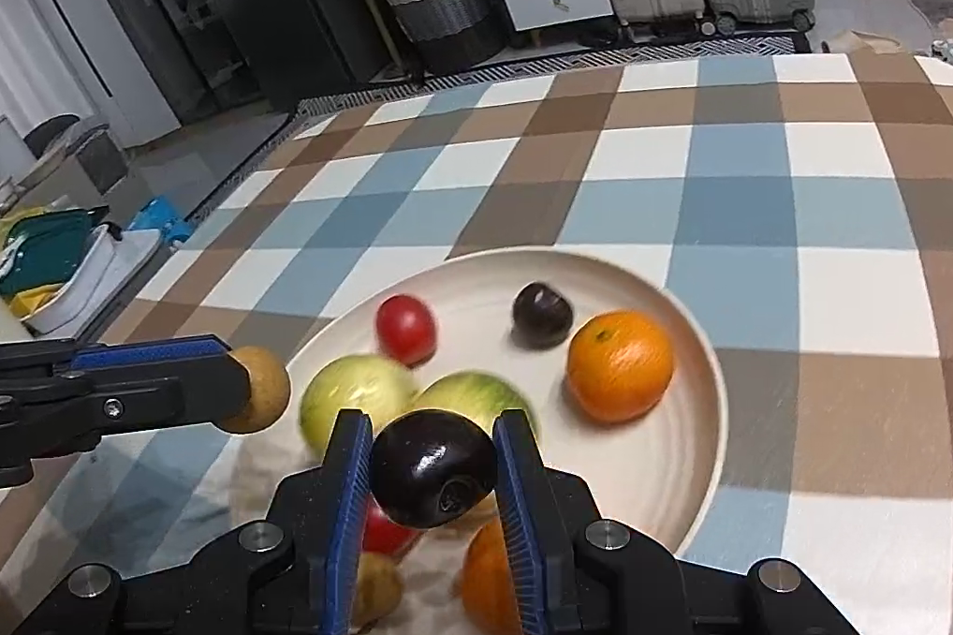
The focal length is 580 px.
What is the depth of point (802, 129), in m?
0.299
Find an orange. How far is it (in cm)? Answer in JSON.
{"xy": [618, 368], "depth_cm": 19.2}
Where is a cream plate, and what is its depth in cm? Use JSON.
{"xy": [649, 469], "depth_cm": 18.6}
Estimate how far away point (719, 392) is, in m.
0.171
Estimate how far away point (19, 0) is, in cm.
252.1
